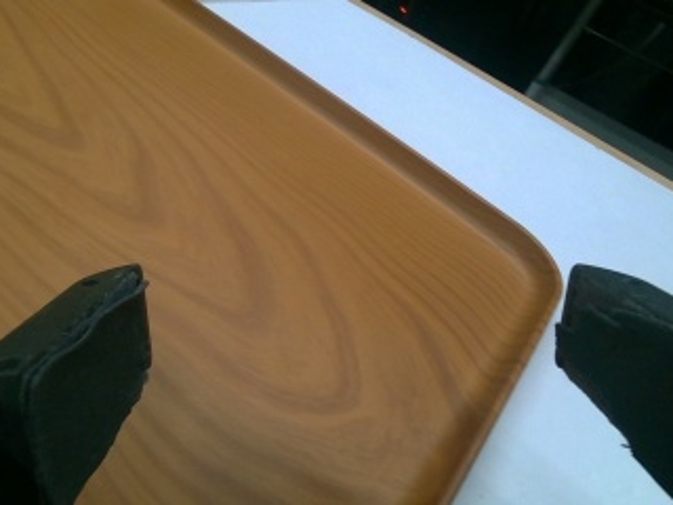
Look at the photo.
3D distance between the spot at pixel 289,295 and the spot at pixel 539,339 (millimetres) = 109
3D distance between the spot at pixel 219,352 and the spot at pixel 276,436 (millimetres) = 29
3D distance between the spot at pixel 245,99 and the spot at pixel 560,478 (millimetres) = 219
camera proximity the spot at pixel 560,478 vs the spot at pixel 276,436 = spot at pixel 276,436
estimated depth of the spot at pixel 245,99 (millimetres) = 245
